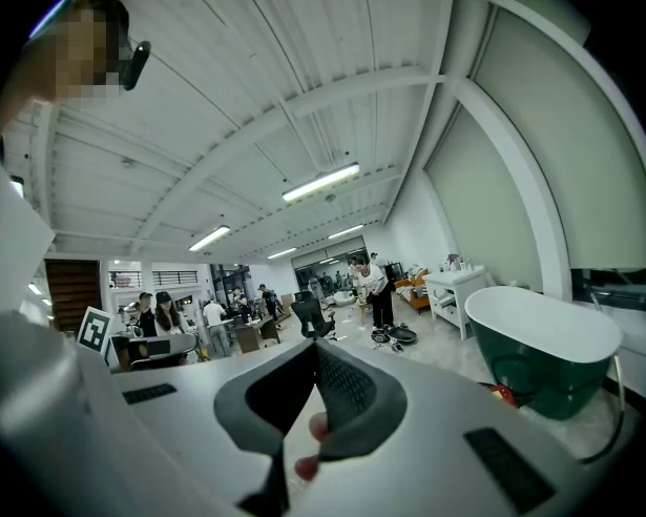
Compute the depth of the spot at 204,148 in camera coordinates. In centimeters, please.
125.0 centimeters.
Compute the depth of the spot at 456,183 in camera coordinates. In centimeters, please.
171.2 centimeters.
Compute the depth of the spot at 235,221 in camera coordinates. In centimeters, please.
304.7 centimeters.
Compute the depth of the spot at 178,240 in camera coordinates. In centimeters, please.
277.9 centimeters.
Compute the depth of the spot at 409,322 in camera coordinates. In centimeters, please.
261.8 centimeters.
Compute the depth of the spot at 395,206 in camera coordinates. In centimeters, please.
415.2 centimeters.
